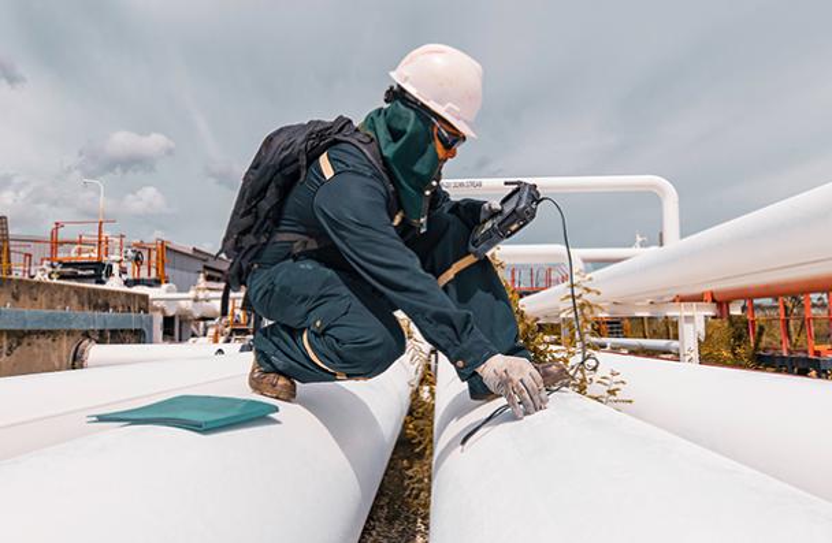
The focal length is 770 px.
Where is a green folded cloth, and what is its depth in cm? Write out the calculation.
Pixel: (193, 412)
Edges: (91, 416), (277, 408)
Apparent size = sqrt((277 - 91)^2 + (416 - 408)^2) = 186 px
Physical size ≈ 35.2 cm
Depth = focal length * physical size / apparent size = 770 * 35.2 / 186 = 145.7 cm
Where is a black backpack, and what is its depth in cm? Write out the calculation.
Pixel: (278, 183)
Edges: (223, 313), (340, 116)
Apparent size = sqrt((340 - 223)^2 + (313 - 116)^2) = 229 px
Physical size ≈ 55.1 cm
Depth = focal length * physical size / apparent size = 770 * 55.1 / 229 = 185.3 cm
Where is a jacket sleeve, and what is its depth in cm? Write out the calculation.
Pixel: (396, 268)
Edges: (327, 181), (478, 364)
Apparent size = sqrt((478 - 327)^2 + (364 - 181)^2) = 237 px
Physical size ≈ 50.1 cm
Depth = focal length * physical size / apparent size = 770 * 50.1 / 237 = 162.8 cm
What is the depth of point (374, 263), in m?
1.635
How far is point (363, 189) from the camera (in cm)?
168.9
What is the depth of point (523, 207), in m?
1.910
